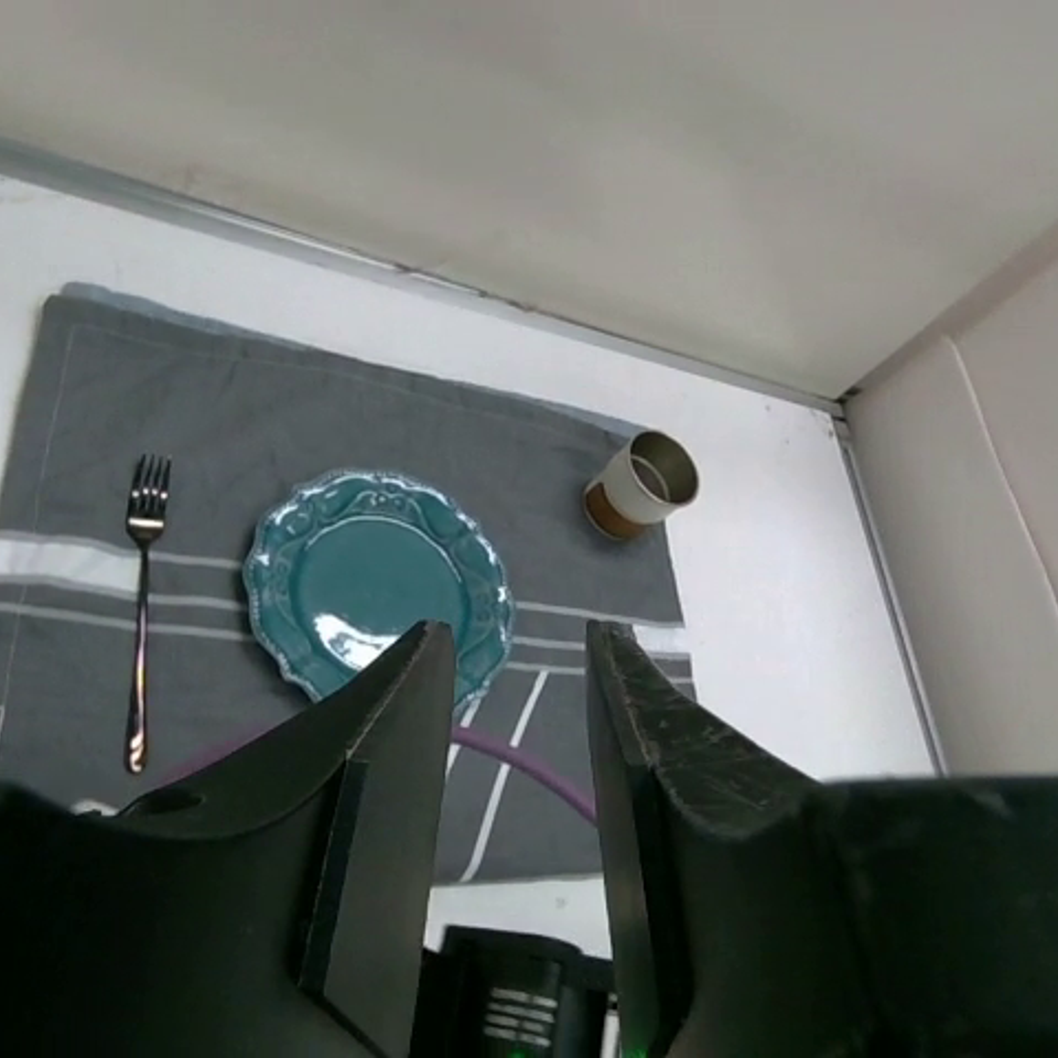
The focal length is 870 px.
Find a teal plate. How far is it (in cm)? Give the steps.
Pixel: (371, 587)
Edge pixels: (242, 580), (513, 597)
Apparent size = √((513 − 242)² + (597 − 580)²) = 272 px
Real size ≈ 20.7 cm
Depth = focal length × real size ÷ apparent size = 870 × 20.7 ÷ 272 = 66.2 cm
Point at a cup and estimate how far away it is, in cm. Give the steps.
Pixel: (640, 488)
Edge pixels: (589, 520), (687, 453)
Apparent size = √((687 − 589)² + (520 − 453)²) = 119 px
Real size ≈ 10.7 cm
Depth = focal length × real size ÷ apparent size = 870 × 10.7 ÷ 119 = 78.2 cm
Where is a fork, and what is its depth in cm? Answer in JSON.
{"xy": [142, 609], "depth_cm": 55.2}
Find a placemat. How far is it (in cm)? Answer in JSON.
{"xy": [82, 430], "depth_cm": 58.2}
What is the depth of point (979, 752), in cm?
91.5
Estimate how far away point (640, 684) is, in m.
0.109
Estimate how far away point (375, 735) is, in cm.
9.4
